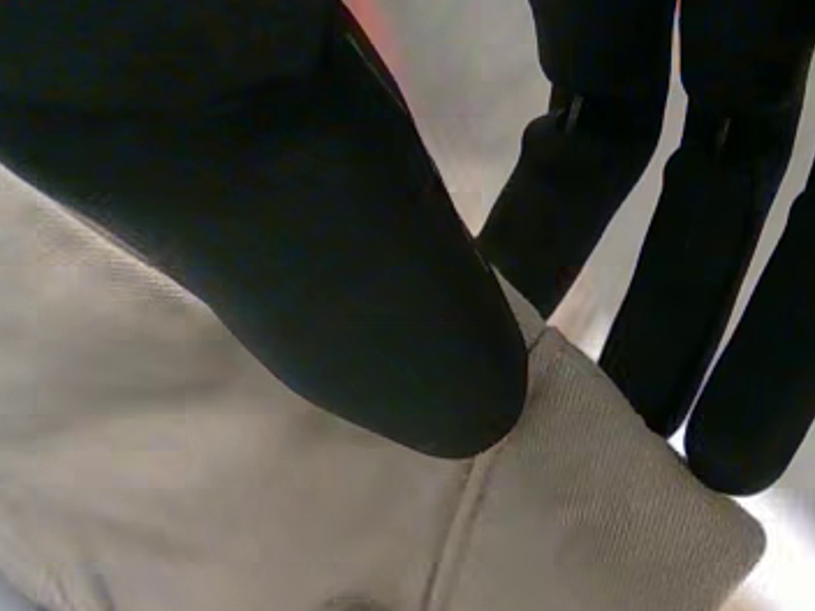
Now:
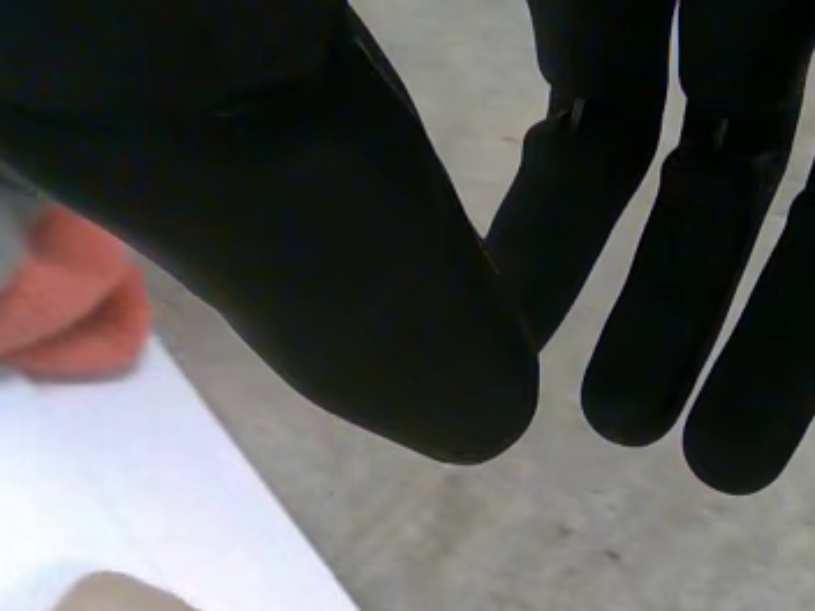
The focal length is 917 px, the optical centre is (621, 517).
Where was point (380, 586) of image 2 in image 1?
hidden
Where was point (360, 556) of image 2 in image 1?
hidden
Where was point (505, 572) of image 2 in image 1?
hidden
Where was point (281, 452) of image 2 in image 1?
hidden
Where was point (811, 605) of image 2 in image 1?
out of view
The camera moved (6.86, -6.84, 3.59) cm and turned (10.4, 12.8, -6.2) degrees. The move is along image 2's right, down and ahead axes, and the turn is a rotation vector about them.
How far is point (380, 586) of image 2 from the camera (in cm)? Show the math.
Match in image 1: hidden, so can't triangulate
Estimated depth ≈ 66.6 cm
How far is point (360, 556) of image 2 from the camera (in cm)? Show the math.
Match in image 1: hidden, so can't triangulate
Estimated depth ≈ 67.2 cm
